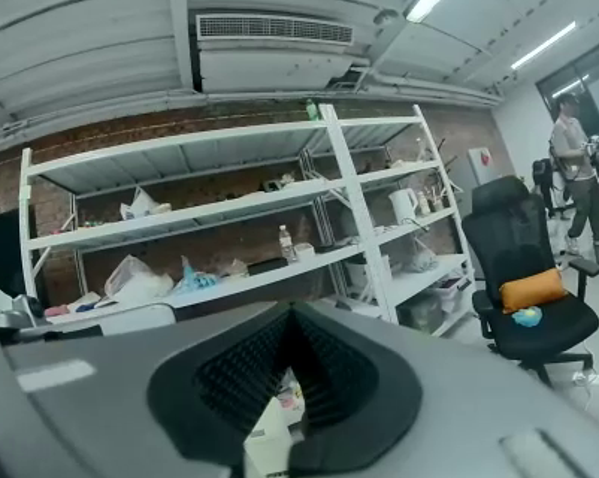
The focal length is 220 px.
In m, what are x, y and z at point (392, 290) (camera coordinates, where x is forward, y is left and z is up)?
(1.568, -0.652, -0.379)

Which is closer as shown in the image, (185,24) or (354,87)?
(185,24)

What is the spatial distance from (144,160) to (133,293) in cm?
79.6

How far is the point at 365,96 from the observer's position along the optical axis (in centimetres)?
217.2

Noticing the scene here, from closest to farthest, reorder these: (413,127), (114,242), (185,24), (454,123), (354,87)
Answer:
1. (185,24)
2. (114,242)
3. (354,87)
4. (413,127)
5. (454,123)

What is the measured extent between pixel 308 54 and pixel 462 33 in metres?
2.059

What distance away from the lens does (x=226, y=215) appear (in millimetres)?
1537

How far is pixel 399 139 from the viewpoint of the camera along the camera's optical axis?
7.797 ft

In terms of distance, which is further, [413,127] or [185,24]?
[413,127]

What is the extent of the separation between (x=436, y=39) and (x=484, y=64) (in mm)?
1058

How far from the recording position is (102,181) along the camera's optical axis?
1.247 m

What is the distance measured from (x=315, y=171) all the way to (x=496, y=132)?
13.820 feet

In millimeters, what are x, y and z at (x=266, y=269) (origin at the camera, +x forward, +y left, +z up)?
(1193, 171, -164)

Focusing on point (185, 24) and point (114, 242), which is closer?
point (185, 24)

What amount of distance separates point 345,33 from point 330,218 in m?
1.579

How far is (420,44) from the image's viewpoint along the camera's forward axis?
70.16 inches

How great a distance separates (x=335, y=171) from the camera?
2.041 metres

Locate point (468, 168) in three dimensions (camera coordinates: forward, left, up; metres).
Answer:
(1.999, -1.806, 0.675)

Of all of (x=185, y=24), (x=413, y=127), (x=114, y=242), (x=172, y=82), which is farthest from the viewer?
(x=413, y=127)

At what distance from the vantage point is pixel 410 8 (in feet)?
3.205

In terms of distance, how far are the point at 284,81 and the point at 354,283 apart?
1897 mm

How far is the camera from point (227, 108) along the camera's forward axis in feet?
5.818

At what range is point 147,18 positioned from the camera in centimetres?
88.7
